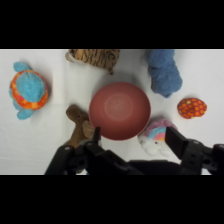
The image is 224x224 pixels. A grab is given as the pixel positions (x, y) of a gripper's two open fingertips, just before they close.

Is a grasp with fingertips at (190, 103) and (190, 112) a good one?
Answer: No

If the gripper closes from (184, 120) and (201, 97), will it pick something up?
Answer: Yes

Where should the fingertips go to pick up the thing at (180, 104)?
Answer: [[182, 120], [198, 95]]

